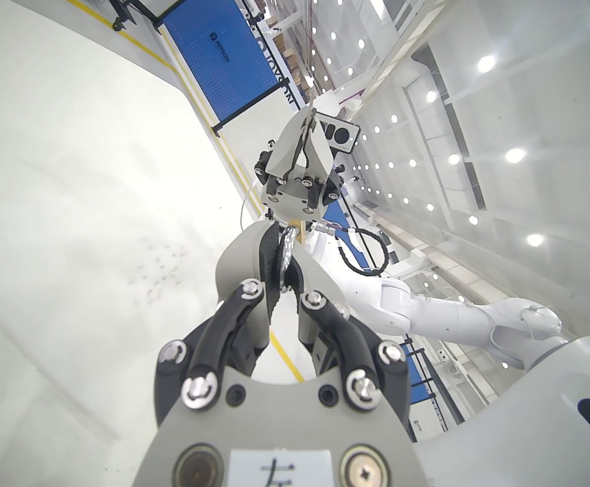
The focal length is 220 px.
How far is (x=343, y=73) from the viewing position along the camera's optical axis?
5478mm

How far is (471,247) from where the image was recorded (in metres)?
4.916

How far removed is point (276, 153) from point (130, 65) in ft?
1.481

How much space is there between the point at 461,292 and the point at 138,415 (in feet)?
21.749

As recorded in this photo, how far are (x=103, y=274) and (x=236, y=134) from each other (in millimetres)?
3043

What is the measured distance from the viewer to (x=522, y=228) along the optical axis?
3.667m

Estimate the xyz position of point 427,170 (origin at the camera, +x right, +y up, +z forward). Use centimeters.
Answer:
(336.6, 174.2, 515.1)

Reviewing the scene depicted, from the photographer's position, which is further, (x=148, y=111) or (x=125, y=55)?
(x=125, y=55)

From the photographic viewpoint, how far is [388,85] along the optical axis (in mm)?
4856

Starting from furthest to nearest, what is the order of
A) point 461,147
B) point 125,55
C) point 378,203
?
point 378,203 > point 461,147 > point 125,55

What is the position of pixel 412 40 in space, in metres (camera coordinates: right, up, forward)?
(2.157, 3.471, 3.478)

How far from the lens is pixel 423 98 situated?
4.227 meters

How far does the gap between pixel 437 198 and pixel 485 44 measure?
3215 millimetres

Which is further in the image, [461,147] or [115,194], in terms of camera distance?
[461,147]

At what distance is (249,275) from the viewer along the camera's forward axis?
10.8 centimetres

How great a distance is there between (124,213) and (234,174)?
280.2 cm

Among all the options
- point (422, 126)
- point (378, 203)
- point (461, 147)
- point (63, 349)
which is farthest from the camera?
point (378, 203)

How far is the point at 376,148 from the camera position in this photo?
6343 mm

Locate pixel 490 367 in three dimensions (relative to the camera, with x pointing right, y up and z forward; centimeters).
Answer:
(433.0, -263.0, 432.2)

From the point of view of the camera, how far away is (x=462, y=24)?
283.1 cm

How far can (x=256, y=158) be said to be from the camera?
9.439 ft

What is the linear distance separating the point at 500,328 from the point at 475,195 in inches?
211.13

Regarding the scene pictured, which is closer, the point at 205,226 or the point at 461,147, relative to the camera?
the point at 205,226
